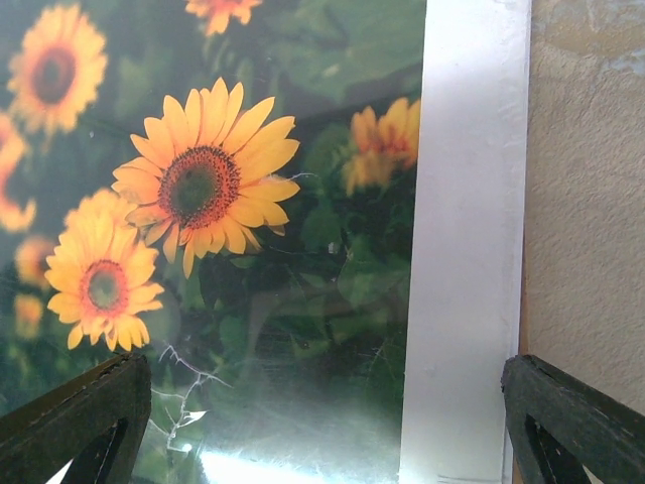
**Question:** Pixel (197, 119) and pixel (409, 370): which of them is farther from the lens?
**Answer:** pixel (197, 119)

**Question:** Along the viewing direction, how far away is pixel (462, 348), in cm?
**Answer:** 10.0 cm

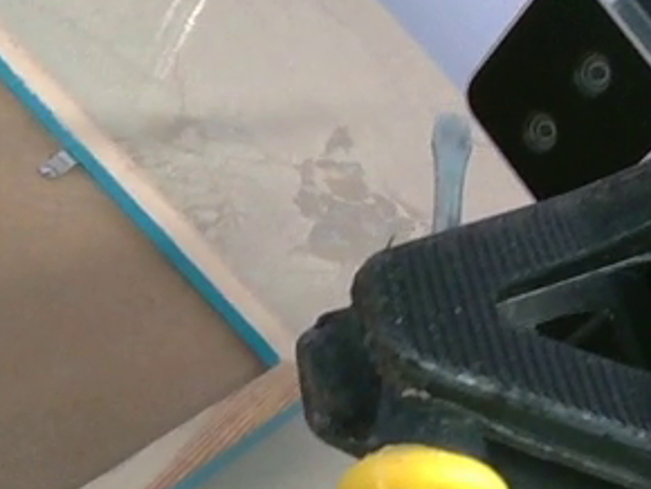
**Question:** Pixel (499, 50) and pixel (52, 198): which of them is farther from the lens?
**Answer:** pixel (52, 198)

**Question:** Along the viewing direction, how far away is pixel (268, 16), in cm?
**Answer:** 54.9 cm

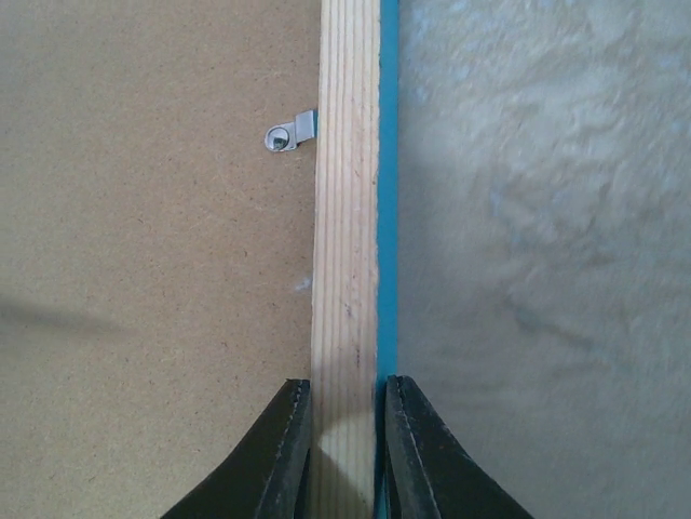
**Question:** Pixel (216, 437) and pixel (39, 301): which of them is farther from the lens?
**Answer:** pixel (39, 301)

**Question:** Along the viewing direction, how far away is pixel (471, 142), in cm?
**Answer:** 10.6 cm

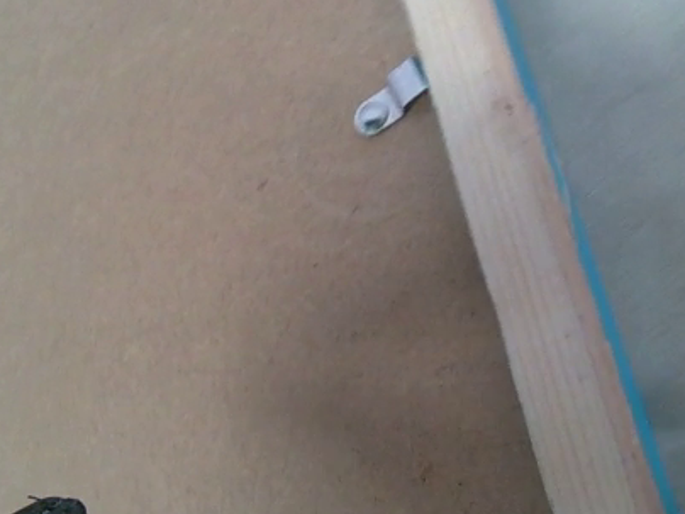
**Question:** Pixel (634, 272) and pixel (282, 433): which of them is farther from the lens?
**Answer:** pixel (282, 433)

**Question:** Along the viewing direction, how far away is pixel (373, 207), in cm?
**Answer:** 13.5 cm

